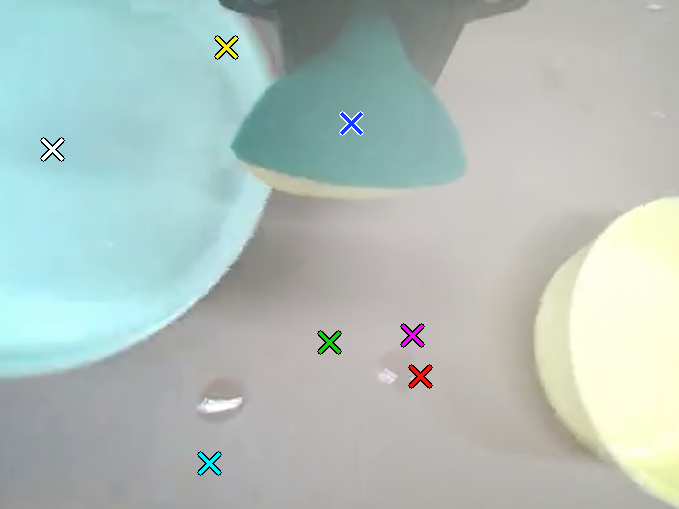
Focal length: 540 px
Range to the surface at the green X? 224mm
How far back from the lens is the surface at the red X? 230mm
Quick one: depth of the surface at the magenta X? 232mm
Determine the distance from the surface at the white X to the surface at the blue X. 149mm
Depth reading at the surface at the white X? 211mm
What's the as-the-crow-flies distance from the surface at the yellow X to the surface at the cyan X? 170mm
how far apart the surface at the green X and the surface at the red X 42mm
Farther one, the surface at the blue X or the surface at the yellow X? The surface at the yellow X
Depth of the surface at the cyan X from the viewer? 206mm
